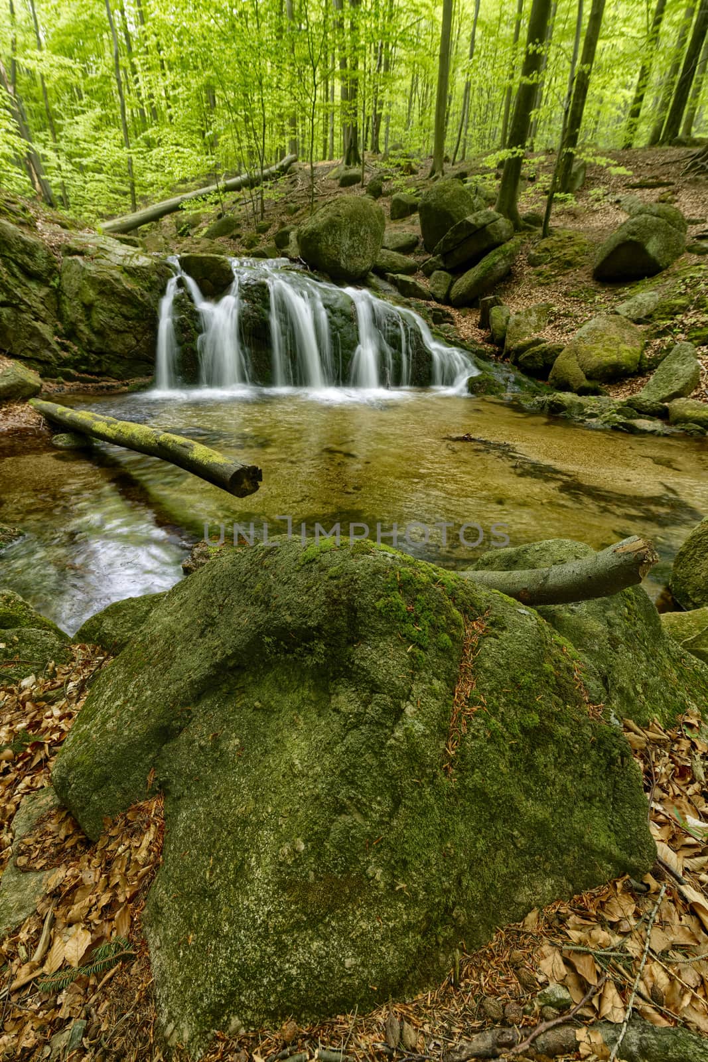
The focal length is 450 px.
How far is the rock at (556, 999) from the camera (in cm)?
135.4
